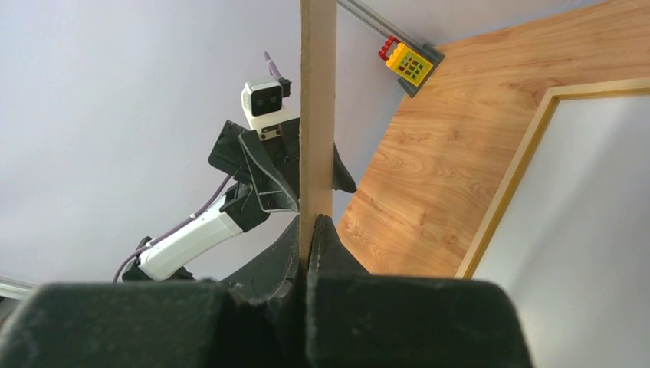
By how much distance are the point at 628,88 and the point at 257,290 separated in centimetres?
52.6

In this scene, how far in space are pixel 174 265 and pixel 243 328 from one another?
0.563 meters

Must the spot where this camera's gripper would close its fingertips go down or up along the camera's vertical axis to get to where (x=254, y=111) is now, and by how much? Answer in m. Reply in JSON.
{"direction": "up", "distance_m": 0.106}

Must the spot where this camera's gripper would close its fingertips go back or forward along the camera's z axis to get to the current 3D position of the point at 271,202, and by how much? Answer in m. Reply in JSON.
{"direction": "forward", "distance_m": 0.251}

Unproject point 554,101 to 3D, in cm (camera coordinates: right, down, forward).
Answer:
(34.5, -11.9, 48.2)

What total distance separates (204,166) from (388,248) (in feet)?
1.698

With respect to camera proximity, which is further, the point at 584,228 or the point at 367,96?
the point at 367,96

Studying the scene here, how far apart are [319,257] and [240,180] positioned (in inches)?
16.55

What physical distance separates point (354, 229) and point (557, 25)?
58.7 centimetres

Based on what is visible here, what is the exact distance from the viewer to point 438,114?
74.7 centimetres

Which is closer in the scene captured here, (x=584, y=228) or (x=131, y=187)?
(x=584, y=228)

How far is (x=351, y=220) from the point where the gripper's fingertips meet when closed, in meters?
0.753

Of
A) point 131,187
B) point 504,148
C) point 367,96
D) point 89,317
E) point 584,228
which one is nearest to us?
point 89,317

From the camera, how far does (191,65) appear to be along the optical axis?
2.651 feet

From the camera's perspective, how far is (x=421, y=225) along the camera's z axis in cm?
63.9

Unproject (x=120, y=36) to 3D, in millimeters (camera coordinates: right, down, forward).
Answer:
(-465, -337, 753)

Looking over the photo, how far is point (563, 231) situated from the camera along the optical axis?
0.404 metres

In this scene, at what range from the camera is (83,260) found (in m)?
0.839

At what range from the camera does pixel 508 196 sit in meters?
0.483

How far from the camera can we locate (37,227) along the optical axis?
0.794m

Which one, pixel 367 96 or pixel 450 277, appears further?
pixel 367 96

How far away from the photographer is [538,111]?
0.489 meters

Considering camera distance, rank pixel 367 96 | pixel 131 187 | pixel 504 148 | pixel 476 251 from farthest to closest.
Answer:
pixel 367 96 → pixel 131 187 → pixel 504 148 → pixel 476 251

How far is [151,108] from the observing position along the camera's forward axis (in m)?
0.805

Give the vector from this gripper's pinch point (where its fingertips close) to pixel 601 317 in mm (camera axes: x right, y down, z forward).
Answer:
(296, 123, 189)

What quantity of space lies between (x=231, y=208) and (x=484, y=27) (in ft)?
2.121

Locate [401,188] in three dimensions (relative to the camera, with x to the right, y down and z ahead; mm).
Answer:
(182, 14, 751)
